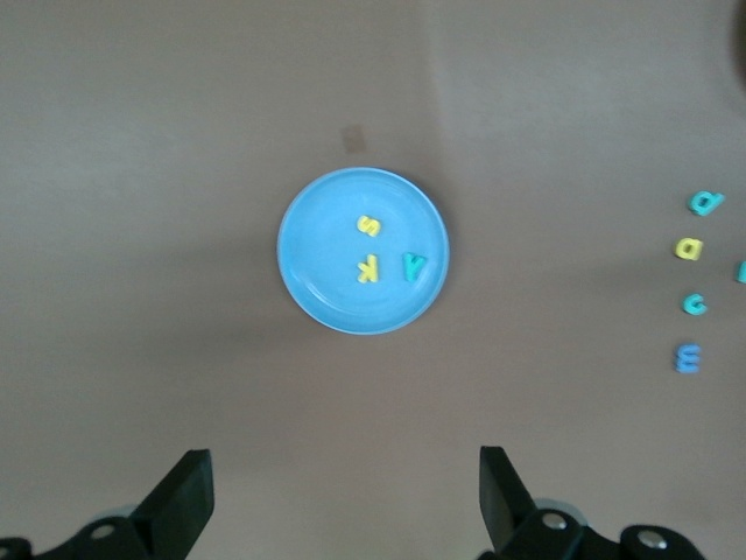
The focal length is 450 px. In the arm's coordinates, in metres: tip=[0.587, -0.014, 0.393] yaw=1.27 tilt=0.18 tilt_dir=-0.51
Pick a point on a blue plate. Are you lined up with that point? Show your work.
Blue plate: at (364, 239)
Going straight down, the gripper lands at: (380, 250)
Gap right in the image ≈ -0.020 m
Gap up in the image ≈ 0.013 m
Image right, in the arm's axes = (cos(yaw), sin(yaw)) = (cos(1.27), sin(1.27)) = (0.296, 0.955)
Image up, in the arm's axes = (-sin(yaw), cos(yaw)) = (-0.955, 0.296)
Move = gap right · image right + gap up · image up = -0.020 · (0.296, 0.955) + 0.013 · (-0.955, 0.296) = (-0.018, -0.015) m
New position = tip + move = (0.587, -0.014) + (-0.018, -0.015) = (0.569, -0.029) m
Length of the move = √((-0.018)² + (-0.015)²) = 0.023 m
Lined up (within 0.02 m)? 0.023 ≥ 0.02, so no
